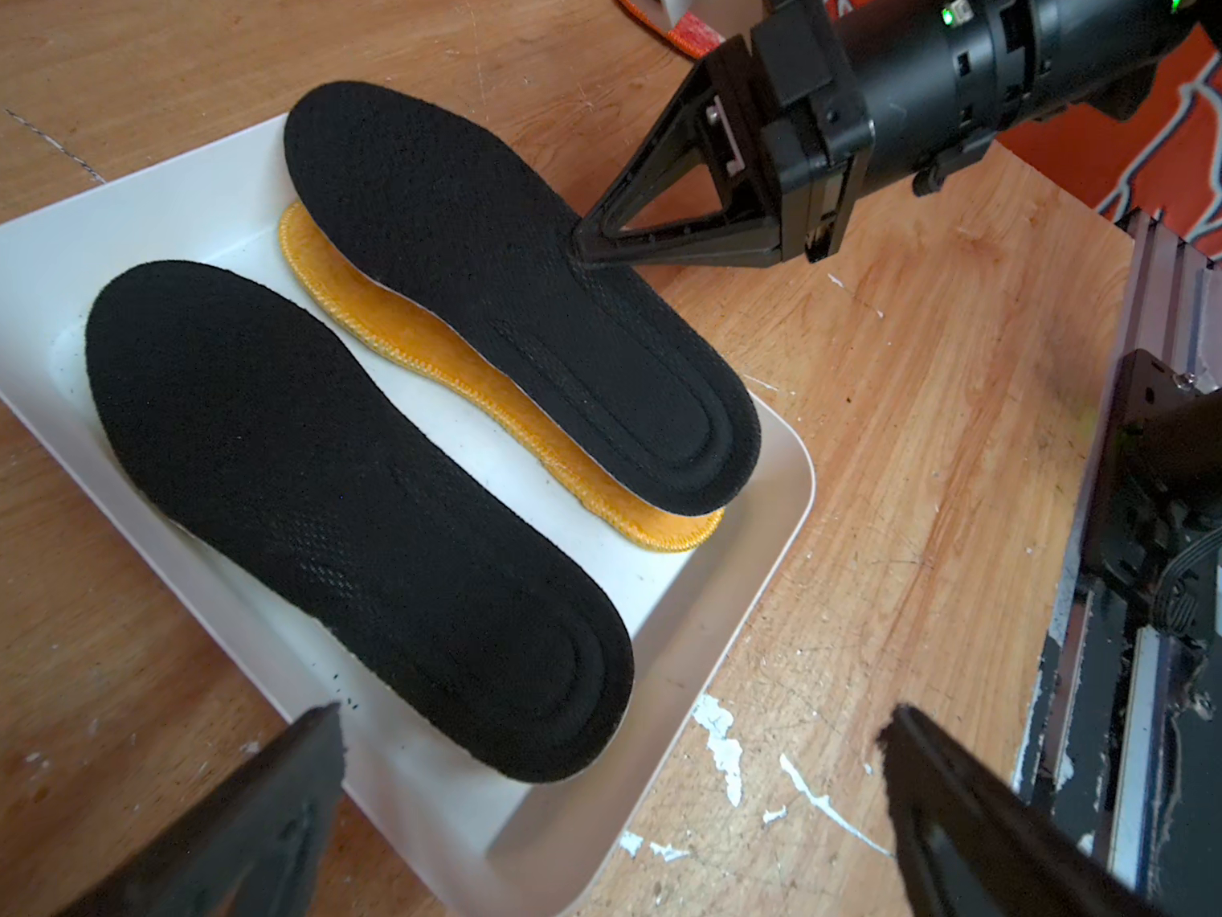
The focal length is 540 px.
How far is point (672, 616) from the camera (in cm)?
21.8
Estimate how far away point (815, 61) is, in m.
0.166
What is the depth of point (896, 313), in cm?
34.5
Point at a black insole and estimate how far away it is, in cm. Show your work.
Position in the image: (256, 432)
Edges: (95, 301), (621, 716)
Span in the image = √((621 - 95)² + (716 - 301)²) = 670 px
Physical span ≈ 23.3 cm
Distance from the camera = focal length · physical span / span in the image = 540 · 23.3 / 670 = 18.8 cm
